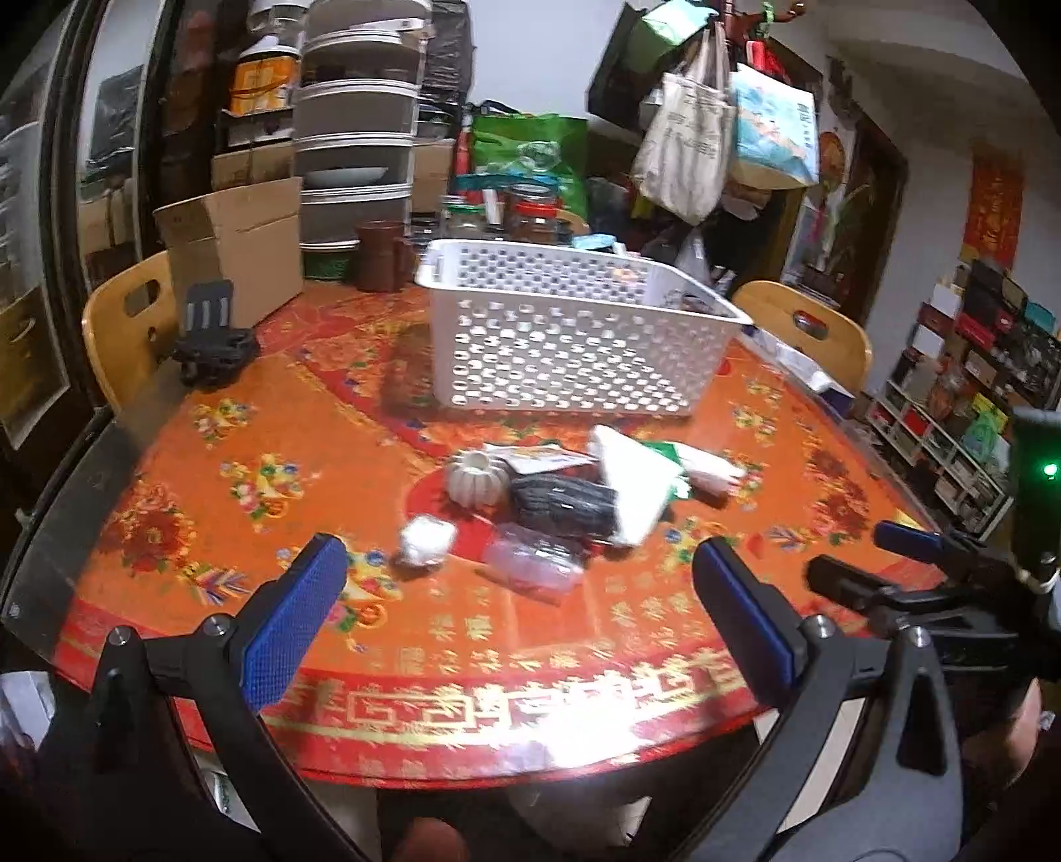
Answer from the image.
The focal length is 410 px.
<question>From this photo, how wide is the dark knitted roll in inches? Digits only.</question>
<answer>1.5</answer>
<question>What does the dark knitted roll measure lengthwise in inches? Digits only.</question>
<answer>2.6</answer>
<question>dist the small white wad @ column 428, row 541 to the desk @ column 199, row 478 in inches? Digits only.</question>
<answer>8.3</answer>
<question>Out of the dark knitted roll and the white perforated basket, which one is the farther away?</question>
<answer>white perforated basket</answer>
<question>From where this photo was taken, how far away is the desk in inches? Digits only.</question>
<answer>10.0</answer>
